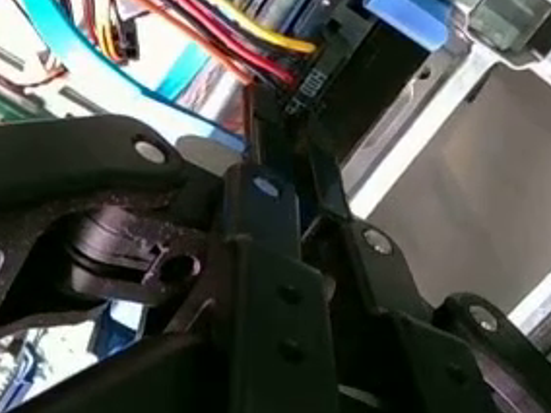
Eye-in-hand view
Depth estimate for the point at (340,82), please. In centimetres, please. Roughly is fine. Leave out the unit. -> 16
How far is the point at (125,363) located from the point at (456,189), in centimetres? Roughly is fine. Leave out the unit. -> 21
How far does the camera sit from the point at (456,189), in centimetres? Roughly is fine. Leave out the unit. -> 28
Range to the point at (460,37), in centimetres? Roughly is fine. Leave out the unit. -> 16
what is distance of the point at (233,175) to the camera
In centimetres, please. Roughly is fine. Leave out the unit. -> 12
From where this photo was taken, how far away is the point at (72,367), in centimetres? Roughly is fine. Leave out the unit. -> 36
Give me the depth of the point at (169,278). In centimetres, please. Roughly is fine. Leave out the unit. -> 11
How far from the camera would you say the point at (125,363) is, in centimetres? Roughly is fine. Leave out the unit. -> 8
